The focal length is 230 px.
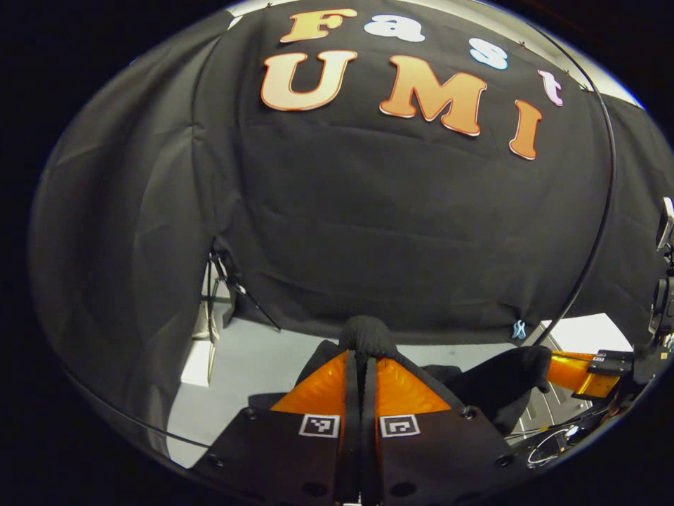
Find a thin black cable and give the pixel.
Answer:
(604,221)

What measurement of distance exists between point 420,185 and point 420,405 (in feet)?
2.529

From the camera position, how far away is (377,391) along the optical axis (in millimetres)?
92

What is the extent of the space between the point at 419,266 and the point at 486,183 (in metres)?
0.464

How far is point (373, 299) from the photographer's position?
3.261ft

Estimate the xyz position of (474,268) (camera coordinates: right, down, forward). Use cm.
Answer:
(57.8, 7.2, 81.7)

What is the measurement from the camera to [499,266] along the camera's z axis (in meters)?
0.780

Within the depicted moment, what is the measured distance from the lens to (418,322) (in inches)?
41.21

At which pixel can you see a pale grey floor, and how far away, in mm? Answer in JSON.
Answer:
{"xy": [249, 365], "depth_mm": 813}

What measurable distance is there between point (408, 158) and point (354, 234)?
37.3 cm

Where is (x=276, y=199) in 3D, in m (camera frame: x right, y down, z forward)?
(-0.231, -0.224, 0.802)

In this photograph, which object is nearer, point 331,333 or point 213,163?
point 213,163

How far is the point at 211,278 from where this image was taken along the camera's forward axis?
2.898ft

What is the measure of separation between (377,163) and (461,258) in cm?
54.1

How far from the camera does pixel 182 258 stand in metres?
0.683

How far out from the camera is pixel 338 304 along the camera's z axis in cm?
101.7

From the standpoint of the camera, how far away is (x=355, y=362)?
125 millimetres

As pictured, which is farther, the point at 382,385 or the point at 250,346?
the point at 250,346

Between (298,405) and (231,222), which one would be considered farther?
(231,222)
